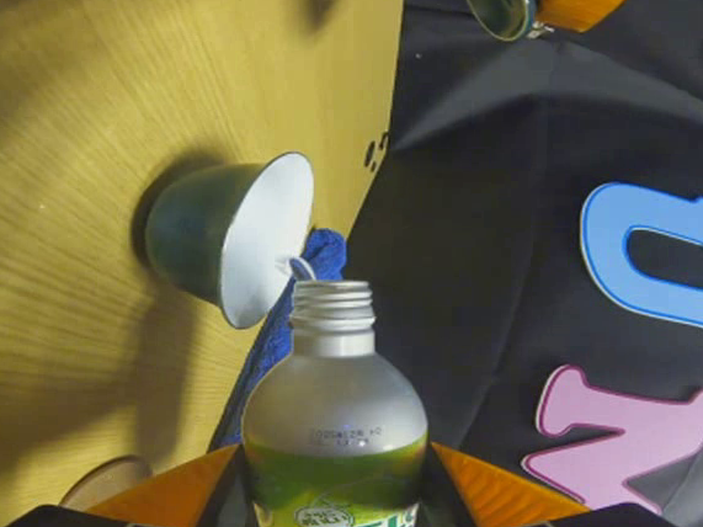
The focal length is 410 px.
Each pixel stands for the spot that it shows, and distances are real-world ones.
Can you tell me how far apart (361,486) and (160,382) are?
16.4cm

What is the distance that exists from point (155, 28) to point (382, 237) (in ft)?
1.502

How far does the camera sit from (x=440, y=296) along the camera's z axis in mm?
539

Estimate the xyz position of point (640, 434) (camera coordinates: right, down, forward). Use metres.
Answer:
(0.420, 0.257, 0.396)

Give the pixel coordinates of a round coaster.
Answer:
(105,482)

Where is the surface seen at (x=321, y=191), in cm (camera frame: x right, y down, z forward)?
(-2.9, -8.2, 38.6)

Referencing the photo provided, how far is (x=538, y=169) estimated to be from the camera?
0.466 metres

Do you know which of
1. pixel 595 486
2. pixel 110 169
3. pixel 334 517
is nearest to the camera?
pixel 334 517

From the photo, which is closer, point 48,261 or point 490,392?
point 48,261

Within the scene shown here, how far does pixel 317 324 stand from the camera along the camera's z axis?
0.121m

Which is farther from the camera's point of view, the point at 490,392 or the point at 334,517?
the point at 490,392

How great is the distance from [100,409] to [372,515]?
148mm

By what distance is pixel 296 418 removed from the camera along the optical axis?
10.7 cm

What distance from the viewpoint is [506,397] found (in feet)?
1.595

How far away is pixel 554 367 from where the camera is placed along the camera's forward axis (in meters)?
0.485

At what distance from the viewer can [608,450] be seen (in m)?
0.399

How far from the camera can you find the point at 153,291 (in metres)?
0.184

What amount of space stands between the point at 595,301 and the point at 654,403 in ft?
0.671

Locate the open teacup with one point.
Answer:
(230, 238)
